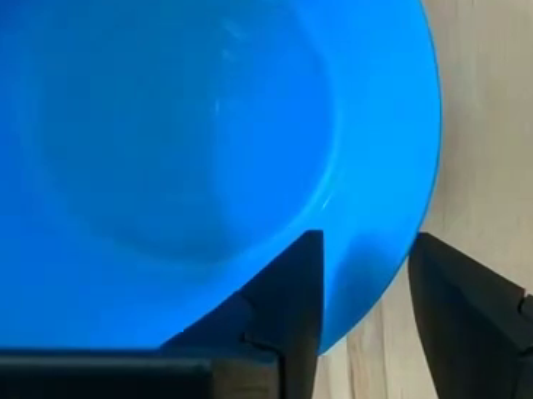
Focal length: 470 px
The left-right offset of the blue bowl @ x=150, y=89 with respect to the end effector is 6.0 centimetres to the left.
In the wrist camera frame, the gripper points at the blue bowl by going up.
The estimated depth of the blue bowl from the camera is 13.3 centimetres.
